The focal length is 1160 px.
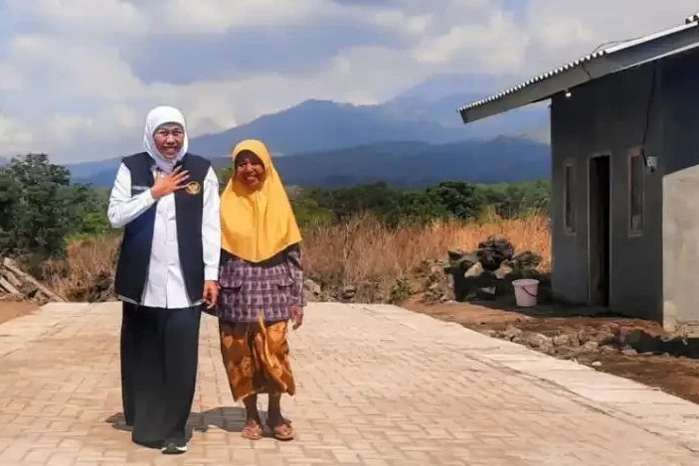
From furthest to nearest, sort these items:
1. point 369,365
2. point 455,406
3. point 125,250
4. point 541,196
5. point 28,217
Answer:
point 541,196 → point 28,217 → point 369,365 → point 455,406 → point 125,250

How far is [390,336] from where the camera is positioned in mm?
14732

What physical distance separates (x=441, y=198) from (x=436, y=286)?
2787 centimetres

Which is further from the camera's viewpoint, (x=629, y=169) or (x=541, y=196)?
(x=541, y=196)

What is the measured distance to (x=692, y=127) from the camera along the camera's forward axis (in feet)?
45.6

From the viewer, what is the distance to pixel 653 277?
1468cm

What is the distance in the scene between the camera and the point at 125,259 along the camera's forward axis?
7.08 m

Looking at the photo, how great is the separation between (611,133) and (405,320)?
4.05m

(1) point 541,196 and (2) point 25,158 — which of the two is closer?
(2) point 25,158

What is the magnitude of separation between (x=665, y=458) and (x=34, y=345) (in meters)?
8.03

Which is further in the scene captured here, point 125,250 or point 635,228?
point 635,228

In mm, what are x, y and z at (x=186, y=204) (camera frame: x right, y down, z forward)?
(-997, -177, 7078)

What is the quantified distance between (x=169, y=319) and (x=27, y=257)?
20.8 m

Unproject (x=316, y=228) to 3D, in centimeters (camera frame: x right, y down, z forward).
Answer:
(-71, -11, 2513)

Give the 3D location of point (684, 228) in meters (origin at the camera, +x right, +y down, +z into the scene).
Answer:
(4.04, -0.06, 13.90)

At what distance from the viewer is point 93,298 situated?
22689 mm

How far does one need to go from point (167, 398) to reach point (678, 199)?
872 cm

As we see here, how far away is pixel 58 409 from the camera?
842 centimetres

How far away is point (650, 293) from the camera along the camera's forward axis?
14.9 metres

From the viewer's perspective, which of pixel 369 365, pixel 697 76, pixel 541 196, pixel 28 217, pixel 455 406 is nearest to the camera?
pixel 455 406

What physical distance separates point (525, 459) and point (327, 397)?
8.88 ft

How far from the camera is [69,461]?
6.57 meters

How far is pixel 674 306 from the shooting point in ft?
46.0
